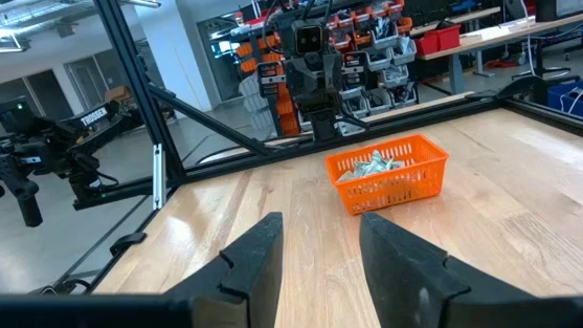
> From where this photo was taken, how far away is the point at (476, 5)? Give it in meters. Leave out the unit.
3.80
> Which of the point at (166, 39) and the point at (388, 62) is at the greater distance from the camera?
point at (166, 39)
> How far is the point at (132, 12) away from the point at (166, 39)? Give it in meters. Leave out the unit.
0.60
